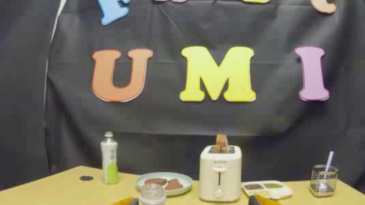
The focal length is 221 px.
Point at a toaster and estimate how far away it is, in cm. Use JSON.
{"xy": [220, 174], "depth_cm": 58.1}
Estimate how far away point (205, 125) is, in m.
0.927
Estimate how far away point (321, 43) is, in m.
0.882
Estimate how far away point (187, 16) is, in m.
0.954
